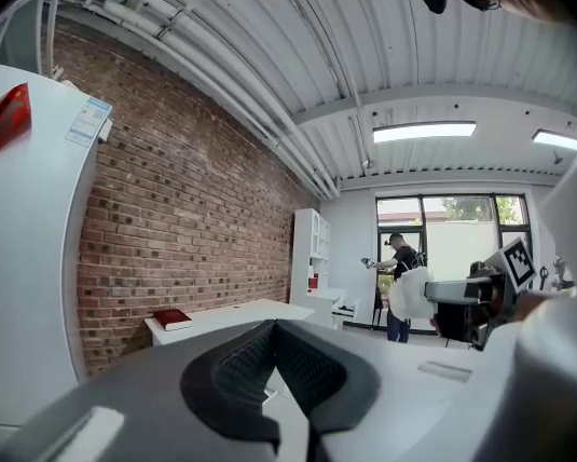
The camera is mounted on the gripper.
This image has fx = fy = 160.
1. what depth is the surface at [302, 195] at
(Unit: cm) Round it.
275 centimetres
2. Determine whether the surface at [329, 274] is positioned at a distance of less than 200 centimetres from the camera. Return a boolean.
False
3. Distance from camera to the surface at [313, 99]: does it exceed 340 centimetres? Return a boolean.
False
